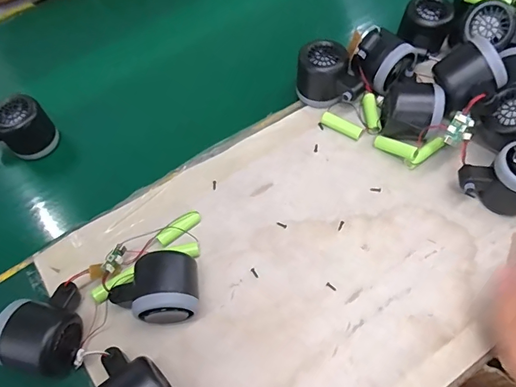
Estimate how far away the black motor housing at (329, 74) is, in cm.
47.7
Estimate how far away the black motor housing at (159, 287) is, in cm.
37.4
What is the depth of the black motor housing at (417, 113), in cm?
44.4
